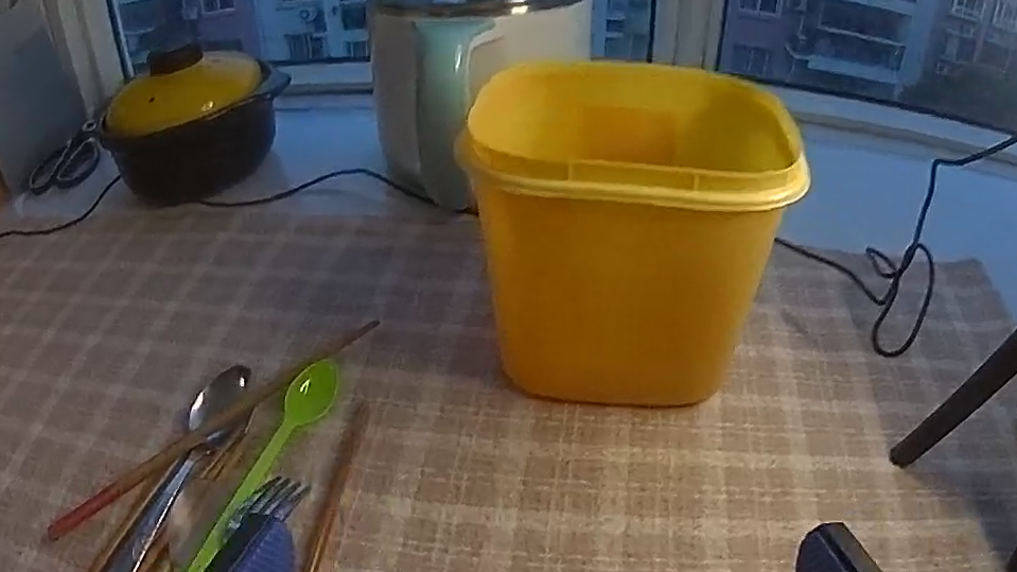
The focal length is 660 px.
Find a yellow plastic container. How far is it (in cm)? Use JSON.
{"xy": [633, 189], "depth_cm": 22.8}
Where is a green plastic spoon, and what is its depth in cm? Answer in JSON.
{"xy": [310, 395], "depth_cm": 32.6}
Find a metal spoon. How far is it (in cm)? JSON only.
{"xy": [221, 395], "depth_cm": 31.8}
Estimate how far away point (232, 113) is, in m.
0.451
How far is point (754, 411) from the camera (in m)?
0.330
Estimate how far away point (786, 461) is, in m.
0.306
